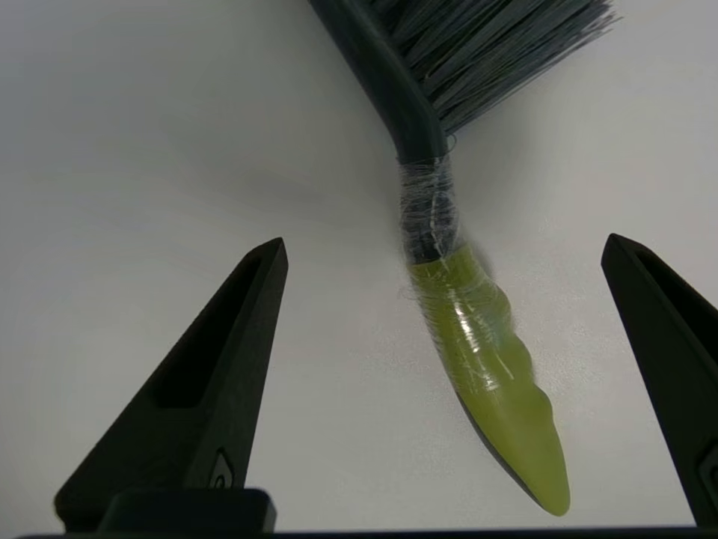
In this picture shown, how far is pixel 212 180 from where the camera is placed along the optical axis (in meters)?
0.18

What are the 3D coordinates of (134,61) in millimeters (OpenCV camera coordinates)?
(-78, -73, 179)

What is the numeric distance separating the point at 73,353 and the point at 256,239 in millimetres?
90

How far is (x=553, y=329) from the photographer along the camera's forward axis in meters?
0.18

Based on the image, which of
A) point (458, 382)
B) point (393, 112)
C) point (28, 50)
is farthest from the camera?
point (28, 50)

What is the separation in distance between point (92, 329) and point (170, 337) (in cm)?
3.1

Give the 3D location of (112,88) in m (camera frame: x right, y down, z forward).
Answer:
(-0.087, -0.064, 0.182)

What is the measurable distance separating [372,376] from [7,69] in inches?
6.75

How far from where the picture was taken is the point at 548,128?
16.5cm

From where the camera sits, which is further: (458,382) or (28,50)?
(28,50)

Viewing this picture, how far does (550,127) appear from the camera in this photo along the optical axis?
0.541ft

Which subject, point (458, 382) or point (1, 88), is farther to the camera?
point (1, 88)

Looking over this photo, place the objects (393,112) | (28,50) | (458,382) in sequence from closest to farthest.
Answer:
1. (393,112)
2. (458,382)
3. (28,50)

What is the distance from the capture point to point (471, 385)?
6.32 inches

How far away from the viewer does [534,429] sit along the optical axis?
163 mm

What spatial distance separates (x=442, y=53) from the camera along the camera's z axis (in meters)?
0.13

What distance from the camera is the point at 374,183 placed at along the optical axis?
177 millimetres

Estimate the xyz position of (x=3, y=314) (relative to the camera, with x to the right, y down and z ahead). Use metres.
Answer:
(-0.139, 0.018, 0.205)

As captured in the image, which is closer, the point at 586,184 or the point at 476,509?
the point at 586,184

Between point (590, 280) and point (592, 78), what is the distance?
0.237 ft

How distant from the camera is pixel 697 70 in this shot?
155 mm

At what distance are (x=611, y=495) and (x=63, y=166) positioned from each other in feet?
0.82

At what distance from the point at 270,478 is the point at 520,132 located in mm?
171
